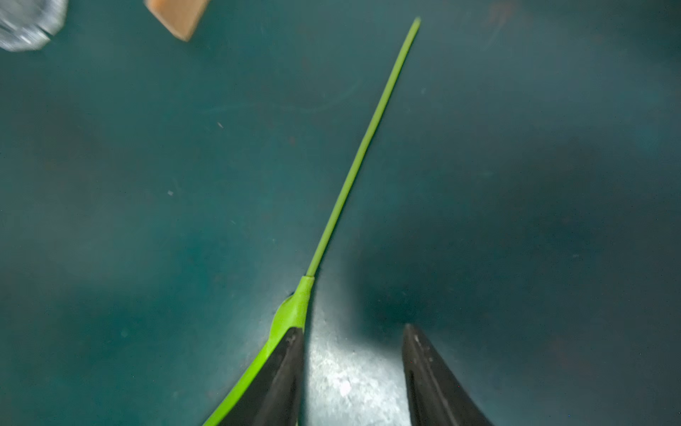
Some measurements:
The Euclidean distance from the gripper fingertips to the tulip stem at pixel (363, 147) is 10 centimetres.
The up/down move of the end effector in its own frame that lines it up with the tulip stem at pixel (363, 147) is 5 centimetres up.
